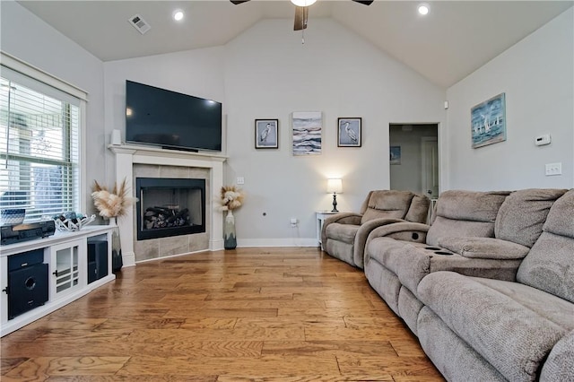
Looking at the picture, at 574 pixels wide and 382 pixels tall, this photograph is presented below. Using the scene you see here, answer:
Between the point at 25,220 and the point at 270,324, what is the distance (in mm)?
2502

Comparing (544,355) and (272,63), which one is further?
(272,63)

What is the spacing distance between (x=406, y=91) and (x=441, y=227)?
3.20 metres

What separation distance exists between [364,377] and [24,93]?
3572 mm

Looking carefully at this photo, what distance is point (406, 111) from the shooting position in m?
4.97

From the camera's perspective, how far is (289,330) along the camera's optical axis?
1.92 meters

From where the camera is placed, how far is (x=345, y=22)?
4.88 metres

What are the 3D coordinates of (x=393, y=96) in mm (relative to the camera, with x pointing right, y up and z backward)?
(1860, 1656, -4961)

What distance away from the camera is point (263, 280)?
3037 mm

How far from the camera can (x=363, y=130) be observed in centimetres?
497

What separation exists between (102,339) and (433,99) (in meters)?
5.50

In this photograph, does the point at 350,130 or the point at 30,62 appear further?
the point at 350,130

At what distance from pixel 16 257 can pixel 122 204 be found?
5.26 feet

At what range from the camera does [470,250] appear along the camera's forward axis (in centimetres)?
174

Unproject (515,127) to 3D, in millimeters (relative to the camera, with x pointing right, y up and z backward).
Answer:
(2745, 760, -3408)

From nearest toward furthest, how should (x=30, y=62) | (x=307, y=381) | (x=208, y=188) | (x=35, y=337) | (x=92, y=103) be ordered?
(x=307, y=381), (x=35, y=337), (x=30, y=62), (x=92, y=103), (x=208, y=188)

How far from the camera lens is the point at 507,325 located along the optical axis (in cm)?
102

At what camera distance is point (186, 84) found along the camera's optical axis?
14.8ft

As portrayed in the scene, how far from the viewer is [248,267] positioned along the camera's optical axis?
11.7 ft

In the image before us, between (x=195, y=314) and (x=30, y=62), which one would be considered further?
(x=30, y=62)

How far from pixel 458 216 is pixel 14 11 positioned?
170 inches

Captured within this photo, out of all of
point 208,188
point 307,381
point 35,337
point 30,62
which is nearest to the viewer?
point 307,381

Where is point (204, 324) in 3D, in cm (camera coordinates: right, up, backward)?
(-59, -95, -203)
